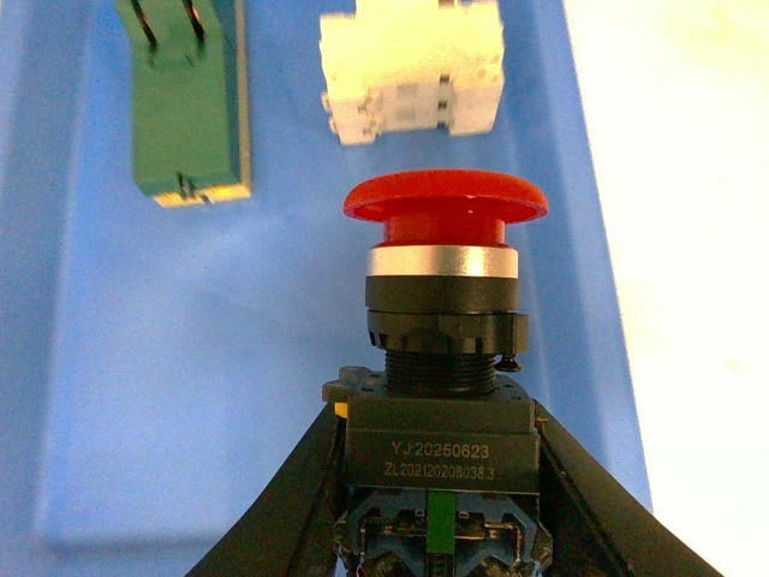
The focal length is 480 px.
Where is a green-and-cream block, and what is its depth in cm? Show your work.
Pixel: (186, 108)
Edge pixels: (131, 104), (247, 98)
Span in the image = √((247 - 131)² + (104 - 98)²) = 116 px
Actual span ≈ 5.0 cm
Depth = focal length × actual span / span in the image = 480 × 5.0 / 116 = 20.7 cm
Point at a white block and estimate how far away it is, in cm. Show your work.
Pixel: (410, 72)
Edge pixels: (323, 72), (502, 72)
Span in the image = 502 - 323 = 179 px
Actual span ≈ 7.4 cm
Depth = focal length × actual span / span in the image = 480 × 7.4 / 179 = 19.8 cm
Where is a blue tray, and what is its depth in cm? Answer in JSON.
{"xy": [119, 361], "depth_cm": 21.1}
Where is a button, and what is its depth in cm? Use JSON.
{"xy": [442, 315], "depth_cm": 7.8}
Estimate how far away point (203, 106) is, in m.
0.20
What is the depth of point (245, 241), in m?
0.22
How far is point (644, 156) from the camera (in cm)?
22.5
